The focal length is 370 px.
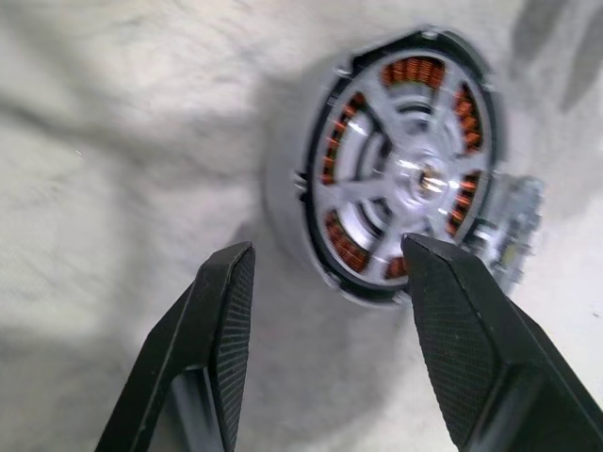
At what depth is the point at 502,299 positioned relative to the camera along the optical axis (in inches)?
2.67

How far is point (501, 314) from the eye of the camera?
6.5 centimetres

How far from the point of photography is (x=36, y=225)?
0.093 meters

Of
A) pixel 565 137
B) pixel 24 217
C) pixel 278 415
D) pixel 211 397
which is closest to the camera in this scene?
pixel 211 397

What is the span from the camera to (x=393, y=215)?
0.415 feet

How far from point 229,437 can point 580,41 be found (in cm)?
24.5

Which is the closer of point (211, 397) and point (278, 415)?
point (211, 397)

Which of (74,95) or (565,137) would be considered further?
(565,137)

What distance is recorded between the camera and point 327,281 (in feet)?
0.387

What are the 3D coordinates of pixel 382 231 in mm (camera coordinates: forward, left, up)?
(127, -29, -2)

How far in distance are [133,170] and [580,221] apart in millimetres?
277

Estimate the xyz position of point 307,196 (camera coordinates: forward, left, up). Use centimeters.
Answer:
(11.1, -0.3, 0.9)

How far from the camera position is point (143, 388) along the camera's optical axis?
2.28 inches

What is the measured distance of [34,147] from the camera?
0.089 metres

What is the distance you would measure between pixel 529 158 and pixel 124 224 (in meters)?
0.200

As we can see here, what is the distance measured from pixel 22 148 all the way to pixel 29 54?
0.072ft

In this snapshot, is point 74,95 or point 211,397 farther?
point 74,95

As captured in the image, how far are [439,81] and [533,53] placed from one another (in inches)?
3.61

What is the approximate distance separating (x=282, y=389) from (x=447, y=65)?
0.129 metres

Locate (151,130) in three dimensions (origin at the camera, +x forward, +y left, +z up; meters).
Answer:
(0.103, 0.041, 0.027)

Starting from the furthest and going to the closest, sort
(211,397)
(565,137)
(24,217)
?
(565,137) → (24,217) → (211,397)

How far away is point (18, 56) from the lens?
8.4 centimetres

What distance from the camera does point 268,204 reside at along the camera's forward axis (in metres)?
0.125
